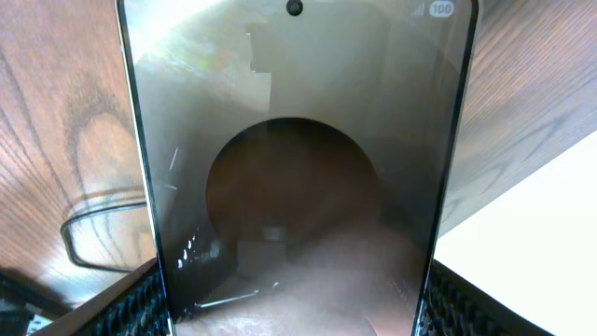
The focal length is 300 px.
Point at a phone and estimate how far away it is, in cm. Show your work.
Position in the image: (297, 93)
Opposite edges: (143, 167), (449, 167)
Size in the image = 449 - 143 = 306 px
Physical size ≈ 7.8 cm
Distance from the camera = focal length * physical size / size in the image = 300 * 7.8 / 306 = 7.6 cm
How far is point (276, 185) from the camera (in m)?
0.077
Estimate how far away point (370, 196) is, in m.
0.079
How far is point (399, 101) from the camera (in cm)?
7.1
